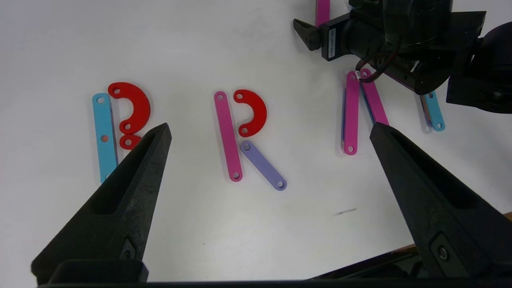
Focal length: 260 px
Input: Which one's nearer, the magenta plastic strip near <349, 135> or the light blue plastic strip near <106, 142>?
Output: The light blue plastic strip.
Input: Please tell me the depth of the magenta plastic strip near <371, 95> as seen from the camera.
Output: 15.8 inches.
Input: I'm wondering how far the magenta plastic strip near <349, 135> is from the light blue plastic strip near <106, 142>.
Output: 13.2 inches.
